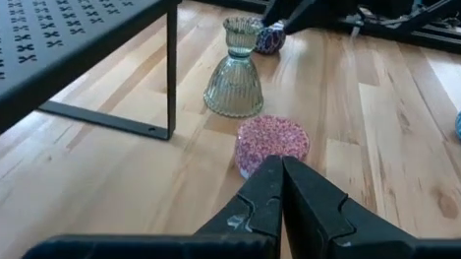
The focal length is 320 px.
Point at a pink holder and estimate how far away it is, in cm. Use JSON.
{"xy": [271, 136], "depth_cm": 27.1}
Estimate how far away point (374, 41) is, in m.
0.60
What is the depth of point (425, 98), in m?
0.45
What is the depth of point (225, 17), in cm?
59.1
